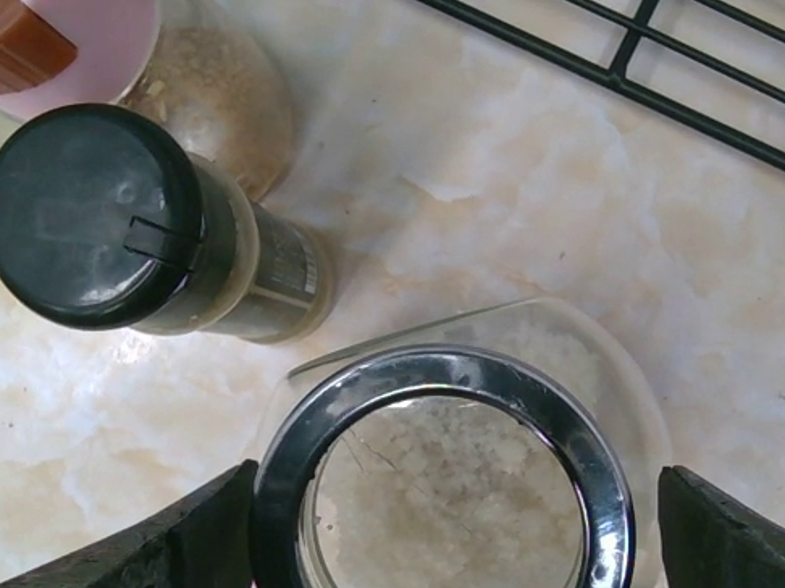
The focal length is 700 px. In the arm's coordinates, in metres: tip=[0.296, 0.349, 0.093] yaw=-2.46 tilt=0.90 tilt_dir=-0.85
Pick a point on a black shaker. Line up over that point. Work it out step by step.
Black shaker: pixel (94, 212)
Where the gripper would land: (479, 457)
Error right in the picture ~ -0.064 m
Error up in the picture ~ 0.050 m
Picture right, in the arm's axes = (cos(yaw), sin(yaw)) = (cos(-2.46), sin(-2.46)) = (-0.777, -0.630)
Picture up, in the arm's axes = (-sin(yaw), cos(yaw)) = (0.630, -0.777)
Move = error right * picture right + error up * picture up = -0.064 * (-0.777, -0.630) + 0.050 * (0.630, -0.777) = (0.081, 0.001) m
Goal = tip + move = (0.296, 0.349) + (0.081, 0.001) = (0.377, 0.350) m
Length of the move = sqrt(0.081**2 + 0.001**2) = 0.081 m
Lined up before moving (within 0.02 m)? 0.081 >= 0.02, so no
